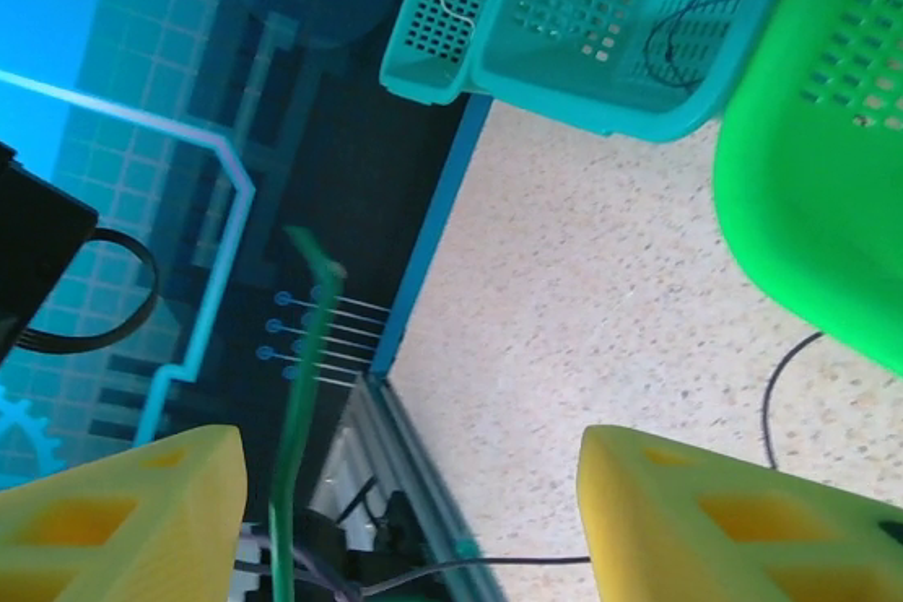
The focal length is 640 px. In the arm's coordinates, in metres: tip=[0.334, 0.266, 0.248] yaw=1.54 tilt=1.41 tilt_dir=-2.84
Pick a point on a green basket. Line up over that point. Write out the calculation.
Green basket: at (838, 148)
Going straight down, the gripper lands: right of the image
Error right in the image: about 0.017 m, ignoring height (the point only appears left of the landing spot because of the viewpoint)
Error up in the image: about 0.139 m
Image right, in the arm's axes = (cos(yaw), sin(yaw)) = (cos(1.54), sin(1.54)) = (0.031, 1.000)
Image up, in the arm's axes = (-sin(yaw), cos(yaw)) = (-1.000, 0.031)
Move = error right * image right + error up * image up = 0.017 * (0.031, 1.000) + 0.139 * (-1.000, 0.031) = (-0.138, 0.021) m
New position = tip + move = (0.334, 0.266) + (-0.138, 0.021) = (0.196, 0.287) m
Length of the move = sqrt((-0.138)^2 + 0.021^2) = 0.140 m
Lined up already (within 0.02 m)? 0.140 >= 0.02, so no
